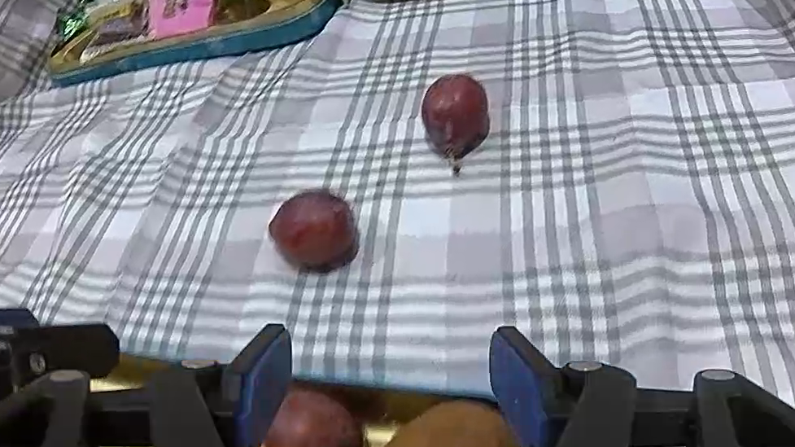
Looking at the picture, what's the actual width of the dark brown round fruit at (316,234) in cm? Tell me briefly. Something like 4 centimeters.
What is the depth value of the dark brown round fruit at (316,234) in cm? Tell me briefly. Maybe 28 centimeters.
